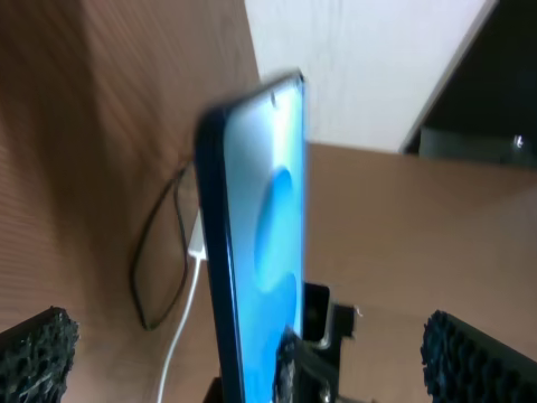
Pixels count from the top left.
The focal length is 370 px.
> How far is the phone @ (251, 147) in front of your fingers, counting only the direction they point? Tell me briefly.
Roughly 1.1 inches.
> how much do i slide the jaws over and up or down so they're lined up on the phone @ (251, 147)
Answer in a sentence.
The move is 0.0 inches to the right and 1.6 inches up.
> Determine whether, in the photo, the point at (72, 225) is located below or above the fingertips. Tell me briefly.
In the photo, the point at (72, 225) is above the fingertips.
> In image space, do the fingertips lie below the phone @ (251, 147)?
Yes.
